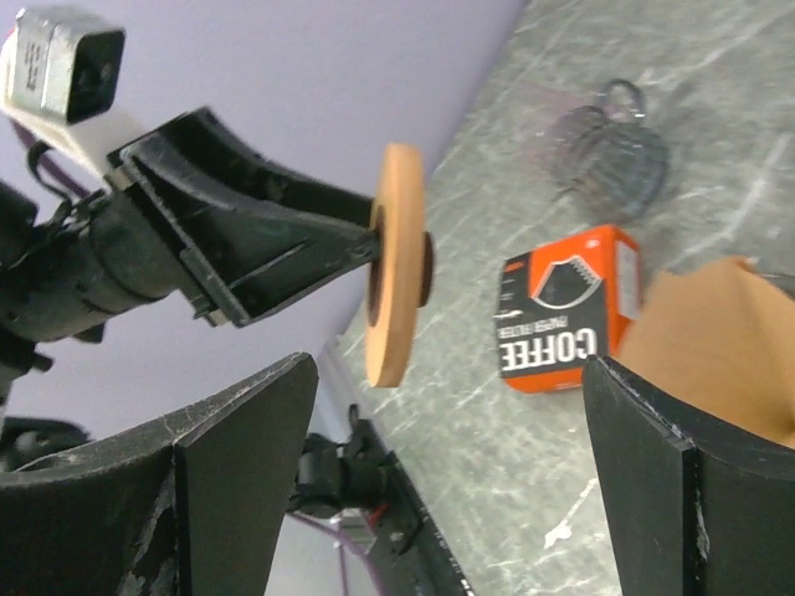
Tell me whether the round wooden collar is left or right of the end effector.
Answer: left
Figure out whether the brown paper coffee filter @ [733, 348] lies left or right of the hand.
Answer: right
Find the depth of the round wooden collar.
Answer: 21.6 centimeters
